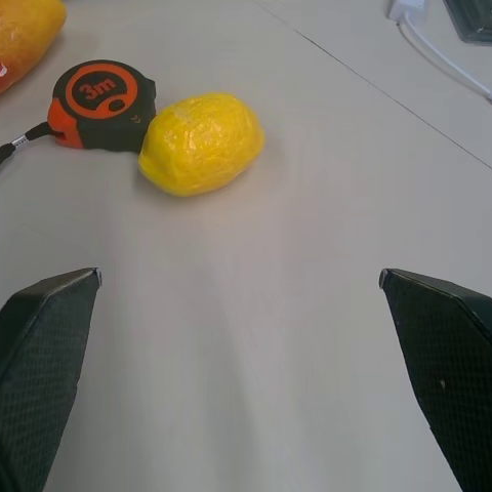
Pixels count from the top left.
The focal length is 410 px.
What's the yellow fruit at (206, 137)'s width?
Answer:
Roughly 5.3 cm
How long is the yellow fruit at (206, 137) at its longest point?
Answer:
Roughly 7.4 cm
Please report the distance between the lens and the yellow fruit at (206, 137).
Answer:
Roughly 22.1 cm
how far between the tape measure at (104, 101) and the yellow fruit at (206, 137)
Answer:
Roughly 7.6 cm
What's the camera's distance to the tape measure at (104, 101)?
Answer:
Roughly 24.9 cm
